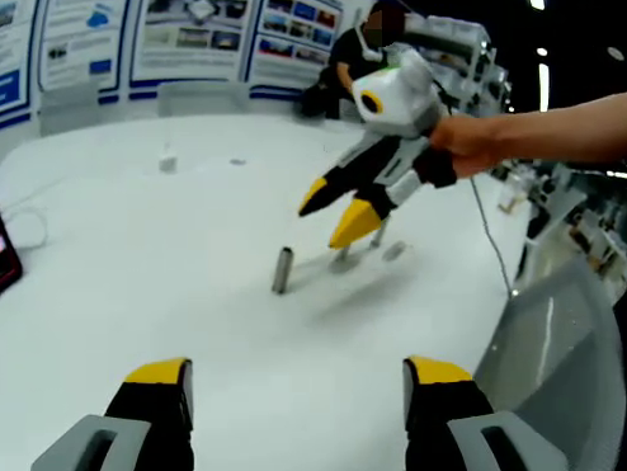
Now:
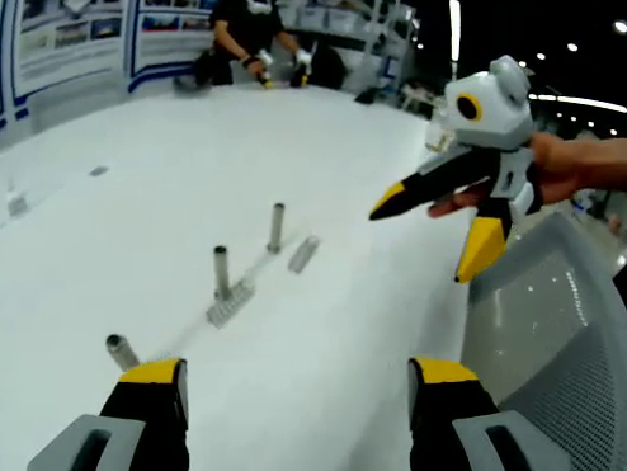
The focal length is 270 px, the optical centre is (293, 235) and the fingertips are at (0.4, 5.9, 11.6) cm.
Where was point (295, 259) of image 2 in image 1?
[388, 253]
